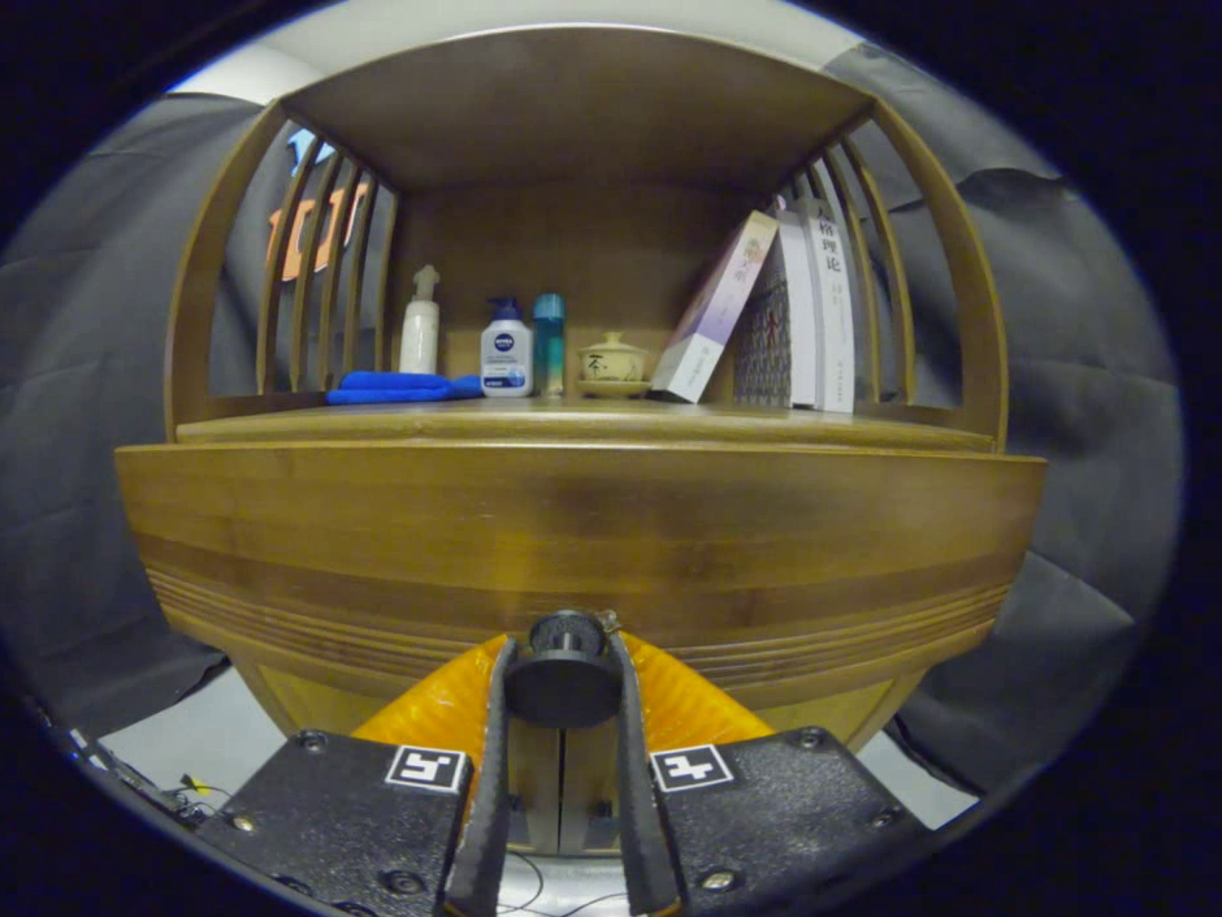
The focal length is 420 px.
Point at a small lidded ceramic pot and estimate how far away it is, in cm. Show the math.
Position in the image: (611, 363)
Edge pixels: (579, 364), (645, 364)
Apparent span = 645 - 579 = 66 px
Physical span ≈ 7.1 cm
Distance = focal length · physical span / apparent span = 420 · 7.1 / 66 = 45.2 cm
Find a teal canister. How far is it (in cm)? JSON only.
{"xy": [549, 340], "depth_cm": 46.6}
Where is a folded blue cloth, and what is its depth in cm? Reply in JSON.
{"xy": [399, 385], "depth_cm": 37.6}
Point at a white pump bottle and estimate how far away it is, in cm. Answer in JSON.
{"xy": [419, 325], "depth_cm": 45.0}
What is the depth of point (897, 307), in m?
0.229
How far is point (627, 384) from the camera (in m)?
0.432
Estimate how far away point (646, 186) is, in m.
0.431
